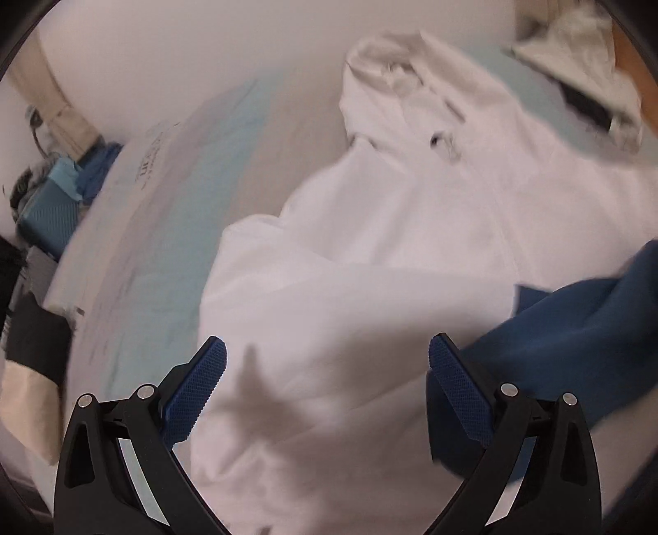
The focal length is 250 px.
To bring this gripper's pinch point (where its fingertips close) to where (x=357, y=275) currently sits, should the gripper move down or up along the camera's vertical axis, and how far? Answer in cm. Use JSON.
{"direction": "up", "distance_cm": 3.4}

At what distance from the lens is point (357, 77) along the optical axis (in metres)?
0.292

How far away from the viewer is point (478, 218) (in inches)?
6.08

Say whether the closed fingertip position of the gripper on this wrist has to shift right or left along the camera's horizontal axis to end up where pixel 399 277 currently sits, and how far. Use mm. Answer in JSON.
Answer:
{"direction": "right", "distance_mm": 41}

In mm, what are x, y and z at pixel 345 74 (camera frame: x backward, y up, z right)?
(-302, 307, 25)

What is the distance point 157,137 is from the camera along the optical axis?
21.12 inches

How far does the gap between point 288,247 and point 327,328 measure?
0.063 m

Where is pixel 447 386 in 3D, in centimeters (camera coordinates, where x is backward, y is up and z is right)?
(-8.7, -4.5, 4.7)

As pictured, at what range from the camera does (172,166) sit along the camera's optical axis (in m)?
0.402

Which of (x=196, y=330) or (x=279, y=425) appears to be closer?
(x=279, y=425)

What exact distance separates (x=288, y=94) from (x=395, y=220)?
1.349 ft

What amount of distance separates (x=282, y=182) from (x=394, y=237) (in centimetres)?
15.9

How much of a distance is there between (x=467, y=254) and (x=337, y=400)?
115mm

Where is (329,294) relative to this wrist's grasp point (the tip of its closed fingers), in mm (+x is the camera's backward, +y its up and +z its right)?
(-18, 23, 0)

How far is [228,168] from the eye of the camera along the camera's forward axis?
0.319m

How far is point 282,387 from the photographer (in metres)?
0.127

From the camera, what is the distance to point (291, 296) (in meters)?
0.152

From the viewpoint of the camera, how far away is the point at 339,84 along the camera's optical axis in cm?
36.7

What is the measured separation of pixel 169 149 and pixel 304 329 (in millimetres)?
571

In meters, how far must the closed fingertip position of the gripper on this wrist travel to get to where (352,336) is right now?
0.013

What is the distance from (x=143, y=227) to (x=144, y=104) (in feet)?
2.132

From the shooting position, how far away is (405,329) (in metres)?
0.129

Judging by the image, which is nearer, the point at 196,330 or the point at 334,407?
the point at 334,407

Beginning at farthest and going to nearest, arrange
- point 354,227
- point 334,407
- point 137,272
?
point 137,272, point 354,227, point 334,407

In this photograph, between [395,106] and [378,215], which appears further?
[395,106]

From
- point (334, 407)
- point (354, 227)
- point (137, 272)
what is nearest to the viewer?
point (334, 407)

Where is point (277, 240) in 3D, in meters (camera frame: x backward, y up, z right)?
(-0.174, 0.024, -0.036)
